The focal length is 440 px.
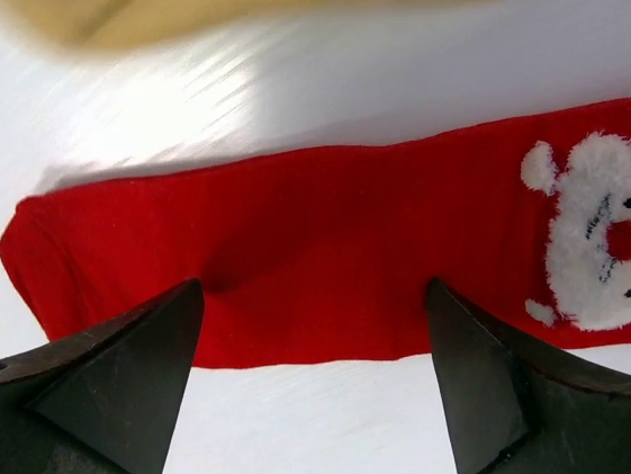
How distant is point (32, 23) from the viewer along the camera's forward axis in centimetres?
12.0

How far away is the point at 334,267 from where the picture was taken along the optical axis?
0.474 ft

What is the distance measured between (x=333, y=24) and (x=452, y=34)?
0.031 metres

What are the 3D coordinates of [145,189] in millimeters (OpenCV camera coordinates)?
(-55, -15, 144)

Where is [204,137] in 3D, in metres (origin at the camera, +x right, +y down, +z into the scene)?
(-0.034, -0.030, 0.135)

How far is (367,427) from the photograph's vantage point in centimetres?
18.6

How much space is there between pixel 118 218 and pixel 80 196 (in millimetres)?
14

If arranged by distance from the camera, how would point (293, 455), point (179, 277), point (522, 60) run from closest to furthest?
point (522, 60), point (179, 277), point (293, 455)

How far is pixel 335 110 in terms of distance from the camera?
0.126m

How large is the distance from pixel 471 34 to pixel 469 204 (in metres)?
0.046

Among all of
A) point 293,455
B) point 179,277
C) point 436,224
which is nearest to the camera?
point 436,224

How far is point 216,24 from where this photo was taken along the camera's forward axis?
11.6 cm

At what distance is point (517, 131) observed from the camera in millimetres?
118

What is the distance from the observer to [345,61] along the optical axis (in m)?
0.119

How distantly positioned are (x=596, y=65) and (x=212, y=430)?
0.201m

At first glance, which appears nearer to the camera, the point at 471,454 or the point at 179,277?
the point at 471,454

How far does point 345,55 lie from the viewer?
118 mm

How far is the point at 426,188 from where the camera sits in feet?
0.424

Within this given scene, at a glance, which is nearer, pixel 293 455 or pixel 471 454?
pixel 471 454

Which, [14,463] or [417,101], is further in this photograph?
[417,101]

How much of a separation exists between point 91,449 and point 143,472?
0.027 metres

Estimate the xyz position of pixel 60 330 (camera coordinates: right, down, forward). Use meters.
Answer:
(-0.099, 0.036, 0.173)

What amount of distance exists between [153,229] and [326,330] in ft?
0.225
